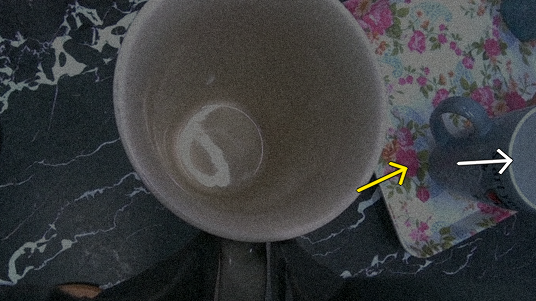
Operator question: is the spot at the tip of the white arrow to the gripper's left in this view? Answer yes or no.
no
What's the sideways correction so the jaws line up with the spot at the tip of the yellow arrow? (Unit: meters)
right: 0.131 m
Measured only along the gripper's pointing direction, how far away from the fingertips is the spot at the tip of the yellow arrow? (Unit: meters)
0.112 m
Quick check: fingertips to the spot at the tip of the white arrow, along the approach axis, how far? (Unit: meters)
0.058 m
